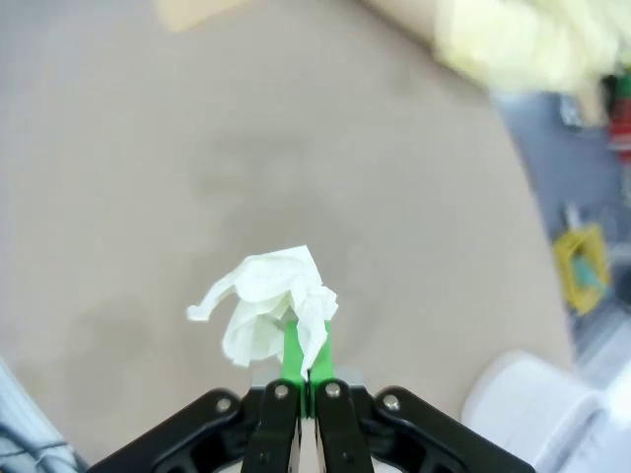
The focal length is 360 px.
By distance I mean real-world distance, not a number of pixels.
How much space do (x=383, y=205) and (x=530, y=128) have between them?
146.2cm

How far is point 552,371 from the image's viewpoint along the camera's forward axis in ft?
1.045

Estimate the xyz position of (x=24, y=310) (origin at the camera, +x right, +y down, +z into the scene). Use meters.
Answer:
(-0.290, 0.065, 0.268)

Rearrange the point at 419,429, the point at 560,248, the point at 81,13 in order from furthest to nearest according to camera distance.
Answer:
the point at 560,248
the point at 81,13
the point at 419,429

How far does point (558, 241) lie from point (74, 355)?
5.763ft

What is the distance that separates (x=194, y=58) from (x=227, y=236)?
161mm

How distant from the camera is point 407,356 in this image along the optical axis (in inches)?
13.70

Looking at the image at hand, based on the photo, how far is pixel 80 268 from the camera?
0.907 ft

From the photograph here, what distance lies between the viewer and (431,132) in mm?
320

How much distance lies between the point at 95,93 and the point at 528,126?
163.8 cm

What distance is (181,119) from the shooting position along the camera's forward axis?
0.914 feet

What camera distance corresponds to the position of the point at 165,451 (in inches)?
2.79

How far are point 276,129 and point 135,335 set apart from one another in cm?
22.5

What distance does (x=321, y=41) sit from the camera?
0.952 feet

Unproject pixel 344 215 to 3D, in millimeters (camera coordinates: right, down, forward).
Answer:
(26, -27, 316)

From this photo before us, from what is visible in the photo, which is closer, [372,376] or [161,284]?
[161,284]

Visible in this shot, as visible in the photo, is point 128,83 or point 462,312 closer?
point 128,83

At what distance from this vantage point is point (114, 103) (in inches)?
10.42

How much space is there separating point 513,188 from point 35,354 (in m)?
0.535

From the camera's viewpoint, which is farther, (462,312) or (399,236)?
(462,312)

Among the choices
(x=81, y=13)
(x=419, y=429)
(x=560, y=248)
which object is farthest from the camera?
(x=560, y=248)

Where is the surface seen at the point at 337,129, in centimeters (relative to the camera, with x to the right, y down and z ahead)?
(1.9, -10.2, 30.4)

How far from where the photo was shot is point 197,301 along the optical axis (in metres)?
0.301
